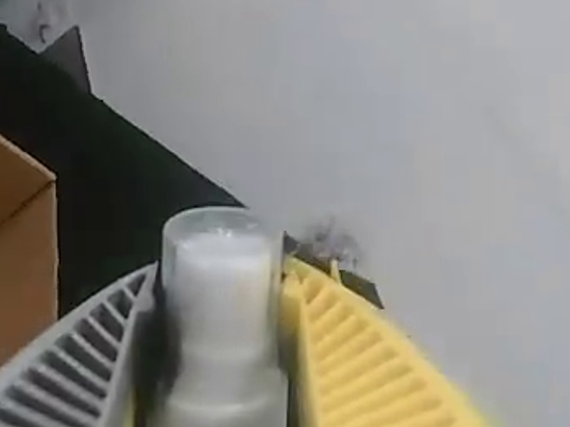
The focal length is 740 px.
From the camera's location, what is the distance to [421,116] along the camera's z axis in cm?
96.3

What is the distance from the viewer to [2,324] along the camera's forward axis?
0.288 m

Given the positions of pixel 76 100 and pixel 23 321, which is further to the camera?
pixel 76 100

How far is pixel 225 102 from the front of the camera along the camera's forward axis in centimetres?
119.6

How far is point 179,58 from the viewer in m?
1.317

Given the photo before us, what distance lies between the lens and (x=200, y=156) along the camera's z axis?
1181mm

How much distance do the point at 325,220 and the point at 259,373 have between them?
0.865 meters

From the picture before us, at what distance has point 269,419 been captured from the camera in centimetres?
12.9

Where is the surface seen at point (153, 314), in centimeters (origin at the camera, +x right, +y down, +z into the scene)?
(-2.2, 1.7, 12.2)

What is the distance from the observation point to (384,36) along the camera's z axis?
3.420ft

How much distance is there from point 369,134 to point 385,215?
0.408 feet

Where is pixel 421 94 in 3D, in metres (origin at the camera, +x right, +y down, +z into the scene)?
(0.180, -0.158, 0.975)

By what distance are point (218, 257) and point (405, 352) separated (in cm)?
3.4

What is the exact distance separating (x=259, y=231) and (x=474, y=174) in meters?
0.798

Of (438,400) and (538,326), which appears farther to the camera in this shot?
(538,326)

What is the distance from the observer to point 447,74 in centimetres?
96.1

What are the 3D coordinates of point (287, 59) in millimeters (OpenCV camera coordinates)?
(4, -240, 1145)

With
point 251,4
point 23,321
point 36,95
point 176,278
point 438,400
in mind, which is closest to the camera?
point 438,400

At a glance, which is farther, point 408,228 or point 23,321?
point 408,228

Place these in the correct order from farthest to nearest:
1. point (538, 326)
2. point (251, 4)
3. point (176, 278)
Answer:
point (251, 4), point (538, 326), point (176, 278)

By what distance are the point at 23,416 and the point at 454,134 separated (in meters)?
0.878

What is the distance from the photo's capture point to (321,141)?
1046 mm

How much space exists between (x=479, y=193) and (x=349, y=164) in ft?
0.630
